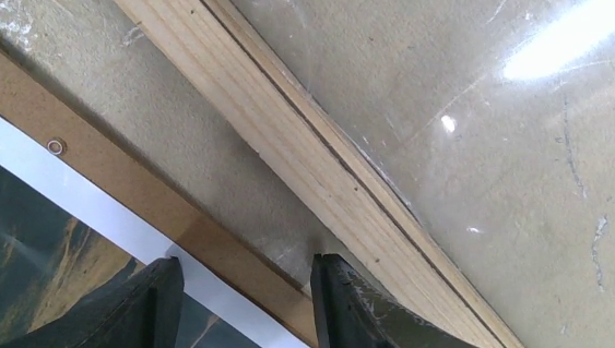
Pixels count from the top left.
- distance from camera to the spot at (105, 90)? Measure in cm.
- Maybe 12.9 cm.
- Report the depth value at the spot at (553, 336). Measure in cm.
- 17.6 cm.
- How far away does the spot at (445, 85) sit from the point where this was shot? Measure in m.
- 0.140 m, roughly.
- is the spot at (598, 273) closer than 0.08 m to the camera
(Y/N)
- N.
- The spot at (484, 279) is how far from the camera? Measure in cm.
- 16.4 cm, roughly.
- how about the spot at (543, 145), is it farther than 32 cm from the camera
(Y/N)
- N.
